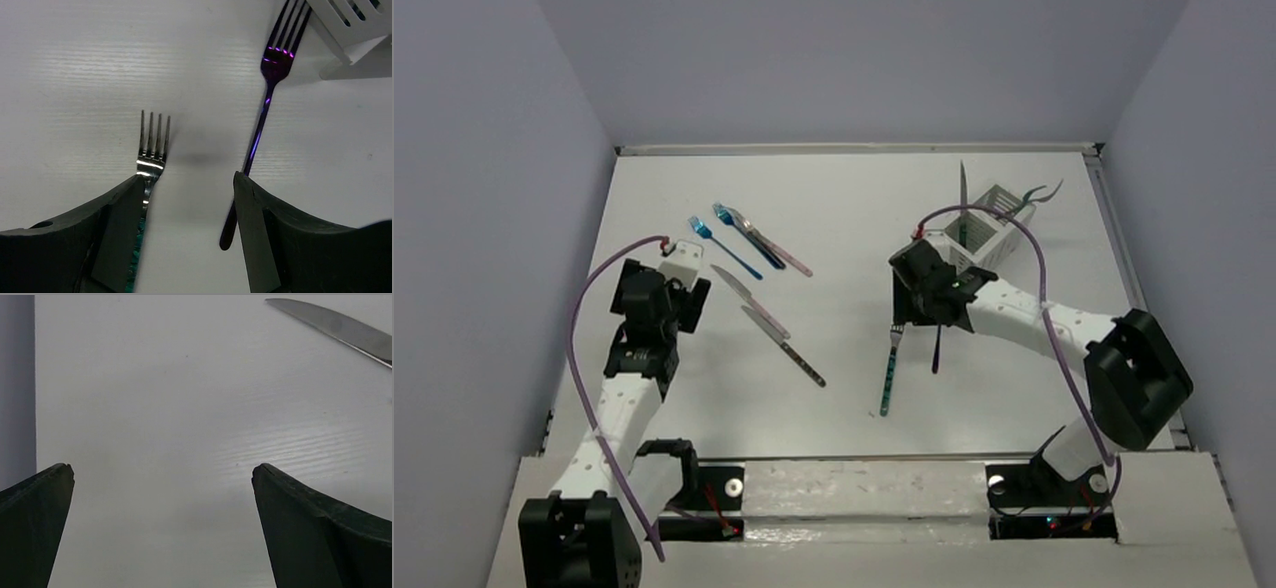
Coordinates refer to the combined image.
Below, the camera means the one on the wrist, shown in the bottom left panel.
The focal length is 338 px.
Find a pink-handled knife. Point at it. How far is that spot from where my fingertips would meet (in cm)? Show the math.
Where the fingertips would meet: pixel (160, 467), depth ≈ 14.9 cm
Pink-handled knife: pixel (357, 339), depth ≈ 23.1 cm
Ahead = object depth - fingertip depth = 23.1 - 14.9 = 8.2 cm
Right of the fingertips ≈ 13.2 cm
Down from the fingertips ≈ -7.9 cm
Total distance = √(ahead² + right² + down²) = √(8.2² + 13.2² + (-7.9)²) = 17.4 cm
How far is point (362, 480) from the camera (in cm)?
21.8
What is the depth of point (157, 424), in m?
0.291
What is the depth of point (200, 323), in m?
0.287
